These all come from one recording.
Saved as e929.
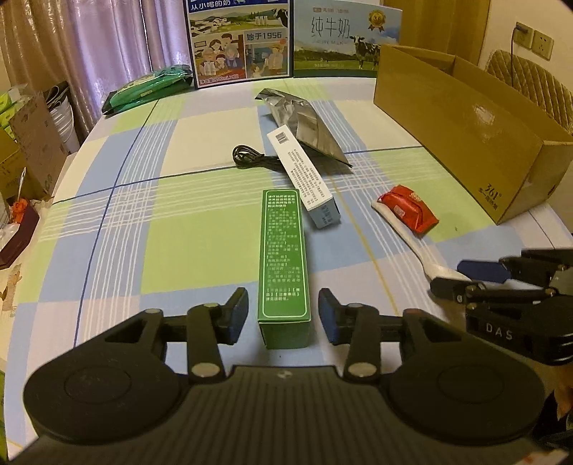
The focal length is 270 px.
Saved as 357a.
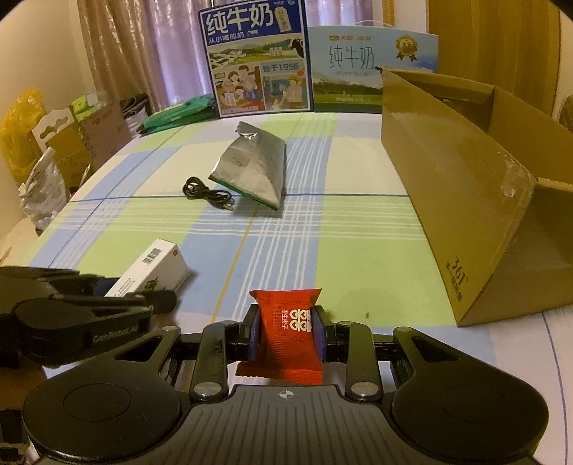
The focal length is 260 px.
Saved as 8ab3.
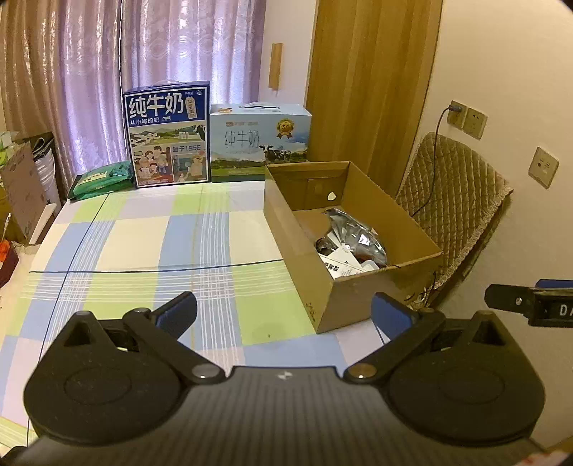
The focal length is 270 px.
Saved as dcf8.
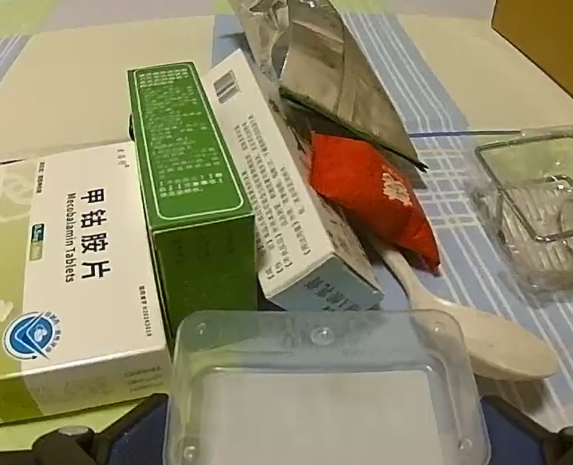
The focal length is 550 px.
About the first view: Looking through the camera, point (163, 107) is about 47.4 cm away.
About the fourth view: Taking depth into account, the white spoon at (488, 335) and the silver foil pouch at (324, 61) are 14.2 cm apart.
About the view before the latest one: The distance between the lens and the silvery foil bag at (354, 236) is 50.2 cm.
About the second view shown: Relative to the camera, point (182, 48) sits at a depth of 116.0 cm.
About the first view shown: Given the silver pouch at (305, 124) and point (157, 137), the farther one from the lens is point (157, 137).
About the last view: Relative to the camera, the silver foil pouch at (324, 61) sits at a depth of 24.5 cm.
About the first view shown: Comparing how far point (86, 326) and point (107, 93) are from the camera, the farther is point (107, 93).
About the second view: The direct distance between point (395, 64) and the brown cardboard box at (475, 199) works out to 45.2 cm.
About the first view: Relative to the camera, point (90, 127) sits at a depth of 119.6 cm.
